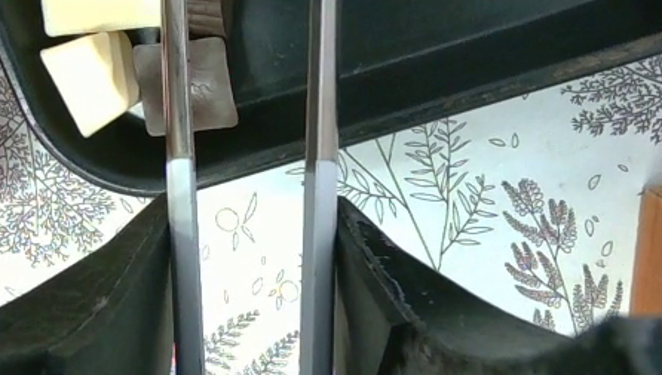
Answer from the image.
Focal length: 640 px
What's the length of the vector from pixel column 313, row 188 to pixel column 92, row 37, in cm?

9.0 centimeters

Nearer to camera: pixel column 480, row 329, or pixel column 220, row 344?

Pixel column 480, row 329

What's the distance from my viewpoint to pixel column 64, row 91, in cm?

17.0 centimeters

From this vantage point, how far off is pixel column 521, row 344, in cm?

7.0 centimeters

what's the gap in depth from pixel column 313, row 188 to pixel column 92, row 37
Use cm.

4.9 centimeters

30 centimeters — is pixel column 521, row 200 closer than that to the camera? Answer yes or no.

Yes

